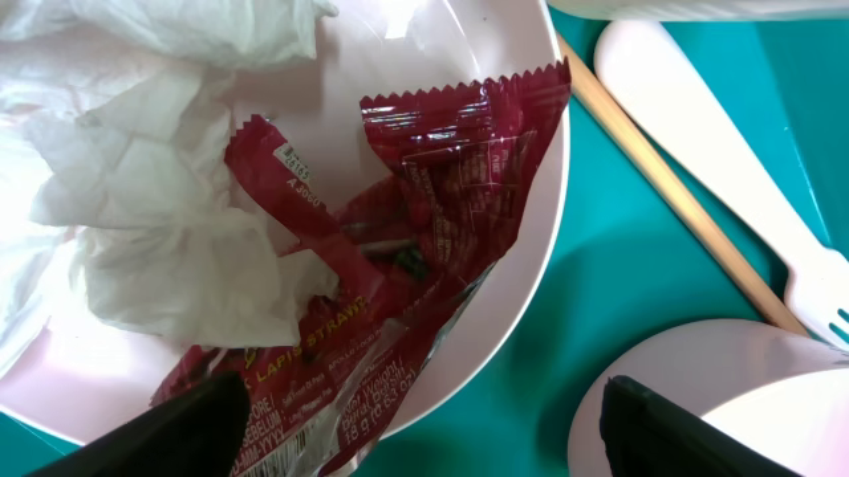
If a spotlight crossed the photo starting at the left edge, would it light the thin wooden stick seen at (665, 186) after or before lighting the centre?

after

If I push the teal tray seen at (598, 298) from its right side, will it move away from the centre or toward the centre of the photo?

toward the centre

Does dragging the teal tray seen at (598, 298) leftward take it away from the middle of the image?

no

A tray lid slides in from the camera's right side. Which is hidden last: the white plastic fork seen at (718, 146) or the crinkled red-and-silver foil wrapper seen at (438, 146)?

the crinkled red-and-silver foil wrapper

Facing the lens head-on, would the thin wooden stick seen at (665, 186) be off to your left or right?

left

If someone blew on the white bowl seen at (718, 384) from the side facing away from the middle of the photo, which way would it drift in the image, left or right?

left

